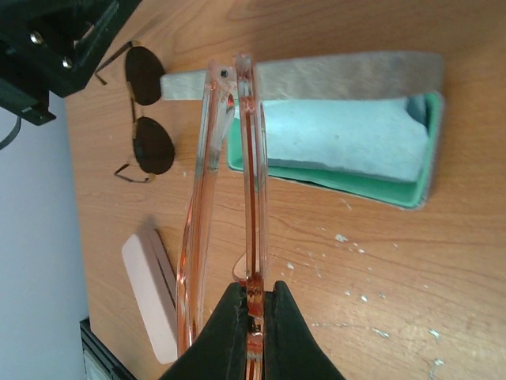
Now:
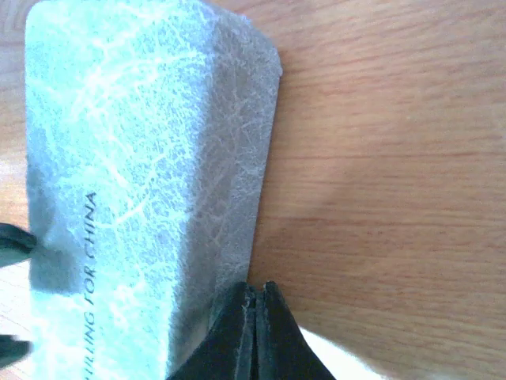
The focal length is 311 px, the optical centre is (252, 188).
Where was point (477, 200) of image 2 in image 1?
out of view
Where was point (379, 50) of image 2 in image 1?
out of view
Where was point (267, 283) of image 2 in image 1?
on the gripper
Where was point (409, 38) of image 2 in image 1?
out of view
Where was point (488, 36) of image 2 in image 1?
out of view
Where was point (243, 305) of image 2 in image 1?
on the gripper
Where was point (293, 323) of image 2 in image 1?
on the gripper
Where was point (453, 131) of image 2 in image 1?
out of view
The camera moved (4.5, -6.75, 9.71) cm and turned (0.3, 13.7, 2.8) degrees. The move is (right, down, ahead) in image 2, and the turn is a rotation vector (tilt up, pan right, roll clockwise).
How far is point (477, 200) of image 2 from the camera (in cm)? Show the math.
Match in image 1: out of view, so can't triangulate
Depth ~ 6.6 cm
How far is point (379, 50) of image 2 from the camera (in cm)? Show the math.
Match in image 1: out of view, so can't triangulate
Depth ~ 7.2 cm
